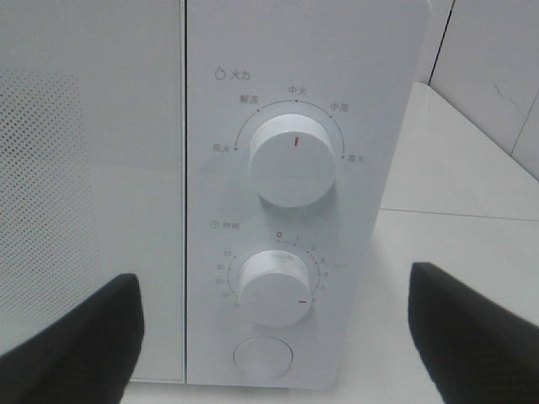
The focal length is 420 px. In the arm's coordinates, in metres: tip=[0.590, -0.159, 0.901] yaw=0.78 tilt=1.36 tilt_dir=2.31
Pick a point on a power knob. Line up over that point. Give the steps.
Power knob: at (296, 161)
Spot straight below the gripper: below the image
Gap right in the image ≈ 0.005 m
Gap up in the image ≈ 0.074 m
Image right, in the arm's axes = (cos(yaw), sin(yaw)) = (cos(0.78), sin(0.78)) = (0.711, 0.703)
Image up, in the arm's axes = (-sin(yaw), cos(yaw)) = (-0.703, 0.711)
Move = gap right × image right + gap up × image up = 0.005 × (0.711, 0.703) + 0.074 × (-0.703, 0.711) = (-0.048, 0.056) m
Goal = tip + move = (0.590, -0.159) + (-0.048, 0.056) = (0.542, -0.103) m
Length of the move = √((-0.048)² + 0.056²) = 0.074 m
Lined up before the move (within 0.02 m)? 0.074 ≥ 0.02, so no
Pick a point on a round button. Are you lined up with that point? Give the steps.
Round button: at (264, 356)
Spot straight below the gripper: below the image
Gap right in the image ≈ 0.019 m
Gap up in the image ≈ 0.081 m
Image right, in the arm's axes = (cos(yaw), sin(yaw)) = (cos(0.78), sin(0.78)) = (0.711, 0.703)
Image up, in the arm's axes = (-sin(yaw), cos(yaw)) = (-0.703, 0.711)
Move = gap right × image right + gap up × image up = 0.019 × (0.711, 0.703) + 0.081 × (-0.703, 0.711) = (-0.043, 0.071) m
Goal = tip + move = (0.590, -0.159) + (-0.043, 0.071) = (0.547, -0.088) m
Length of the move = √((-0.043)² + 0.071²) = 0.083 m
Lined up (within 0.02 m)? 0.083 ≥ 0.02, so no
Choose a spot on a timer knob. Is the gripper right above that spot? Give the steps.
Timer knob: at (273, 287)
Spot straight below the gripper: below the image
Gap right in the image ≈ 0.010 m
Gap up in the image ≈ 0.069 m
Image right, in the arm's axes = (cos(yaw), sin(yaw)) = (cos(0.78), sin(0.78)) = (0.711, 0.703)
Image up, in the arm's axes = (-sin(yaw), cos(yaw)) = (-0.703, 0.711)
Move = gap right × image right + gap up × image up = 0.010 × (0.711, 0.703) + 0.069 × (-0.703, 0.711) = (-0.041, 0.056) m
Goal = tip + move = (0.590, -0.159) + (-0.041, 0.056) = (0.549, -0.103) m
Length of the move = √((-0.041)² + 0.056²) = 0.069 m
Lined up (within 0.02 m)? 0.069 ≥ 0.02, so no
